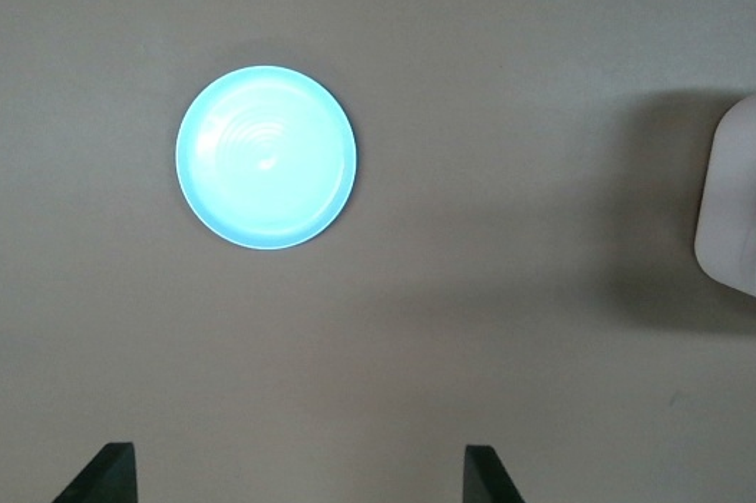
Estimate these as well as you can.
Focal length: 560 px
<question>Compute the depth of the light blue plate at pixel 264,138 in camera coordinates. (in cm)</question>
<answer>58.0 centimetres</answer>
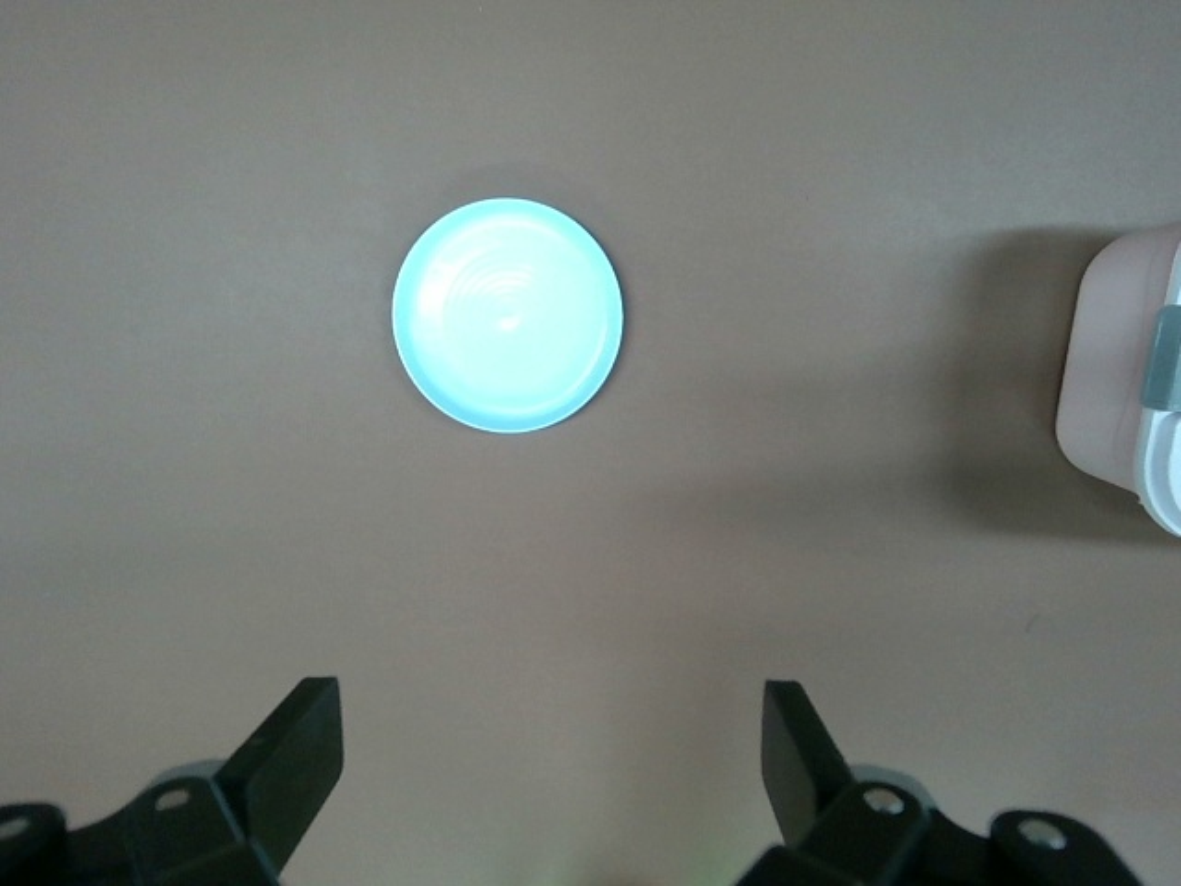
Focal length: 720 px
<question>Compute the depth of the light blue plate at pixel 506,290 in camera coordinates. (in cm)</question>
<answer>58.4 centimetres</answer>
